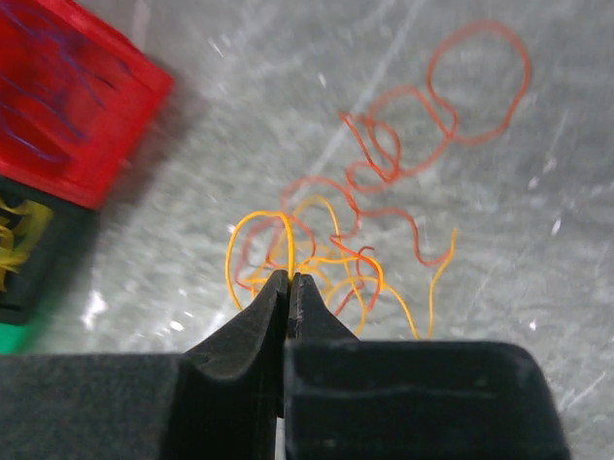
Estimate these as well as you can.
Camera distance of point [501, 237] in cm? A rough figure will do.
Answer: 28
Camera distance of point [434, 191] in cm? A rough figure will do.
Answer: 29
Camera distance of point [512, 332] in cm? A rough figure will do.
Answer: 28
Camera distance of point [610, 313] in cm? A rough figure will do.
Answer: 27
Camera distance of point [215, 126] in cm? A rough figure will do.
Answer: 33
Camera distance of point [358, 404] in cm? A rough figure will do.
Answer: 3
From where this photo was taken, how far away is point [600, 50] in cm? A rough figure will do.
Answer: 26
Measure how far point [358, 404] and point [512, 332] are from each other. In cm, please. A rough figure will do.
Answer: 29
